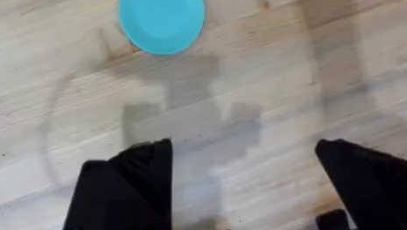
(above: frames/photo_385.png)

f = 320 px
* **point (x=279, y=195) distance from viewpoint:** 19.4 inches
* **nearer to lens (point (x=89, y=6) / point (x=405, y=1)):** point (x=89, y=6)
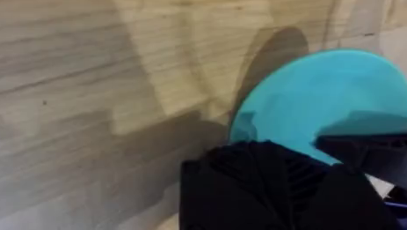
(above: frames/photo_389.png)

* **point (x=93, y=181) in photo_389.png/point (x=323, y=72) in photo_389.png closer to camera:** point (x=93, y=181) in photo_389.png
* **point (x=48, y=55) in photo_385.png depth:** 16.3 inches
